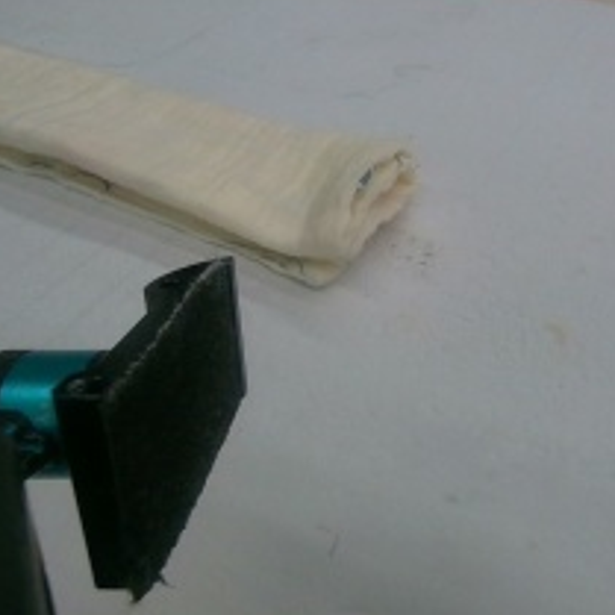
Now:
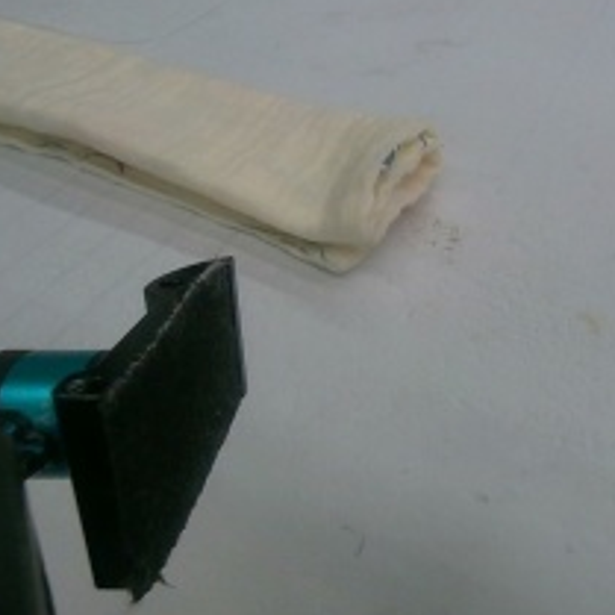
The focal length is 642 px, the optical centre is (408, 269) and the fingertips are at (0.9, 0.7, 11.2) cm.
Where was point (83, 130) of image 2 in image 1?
[71, 150]
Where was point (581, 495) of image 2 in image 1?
[545, 495]
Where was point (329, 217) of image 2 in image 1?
[308, 233]
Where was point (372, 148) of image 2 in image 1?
[349, 167]
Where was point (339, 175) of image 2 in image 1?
[318, 192]
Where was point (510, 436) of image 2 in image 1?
[478, 441]
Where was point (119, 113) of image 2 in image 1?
[106, 133]
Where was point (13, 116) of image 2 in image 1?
[2, 136]
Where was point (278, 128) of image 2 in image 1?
[260, 148]
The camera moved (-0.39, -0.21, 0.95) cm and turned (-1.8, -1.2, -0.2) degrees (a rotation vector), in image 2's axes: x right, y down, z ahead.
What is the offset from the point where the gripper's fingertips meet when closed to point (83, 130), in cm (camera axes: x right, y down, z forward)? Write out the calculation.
Match in image 1: (71, 150)
Lens distortion: small
Corrected for the turn = (71, 150) rotated by (1.8, 1.2, 0.2) degrees = (86, 129)
Shift in x = 86 - 83 = 3 px, too small to triangulate
Depth by eye ≈ 24.0 cm
Right of the camera = (x - centre x) × depth / focal length = (83 - 408) × 24.0 / 642 = -12.1 cm
Down from the camera = (y - centre y) × depth / focal length = (130 - 269) × 24.0 / 642 = -5.2 cm
From the fingertips = (right, down, depth) - fingertips = (-12.1, -5.2, 24.0) - (0.9, 0.7, 11.2) = (-13.0, -5.9, 12.8) cm
Is that point where the fingertips would close? no
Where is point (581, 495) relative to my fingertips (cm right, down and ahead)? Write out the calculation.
Match in image 1: (545, 495)
Lens distortion: small
Corrected for the turn = (545, 495) rotated by (1.8, 1.2, 0.2) degrees = (557, 474)
Shift in x = 557 - 581 = -24 px
Pixels from centre = 557 - 408 = 149 px
Depth = (focal length × move right - pixels from centre × move ahead) / shift = (642 × (-0.39) - 149 × 0.95) / (-24) = (-250.38 - 141.55) / (-24) = -391.93 / (-24) = 16.3 cm
Right of the camera = (x - centre x) × depth / focal length = (581 - 408) × 16.3 / 642 = 4.4 cm
Down from the camera = (y - centre y) × depth / focal length = (495 - 269) × 16.3 / 642 = 5.7 cm
From the fingertips = (right, down, depth) - fingertips = (4.4, 5.7, 16.3) - (0.9, 0.7, 11.2) = (3.5, 5.0, 5.1) cm
Is that point where the fingertips would close? no
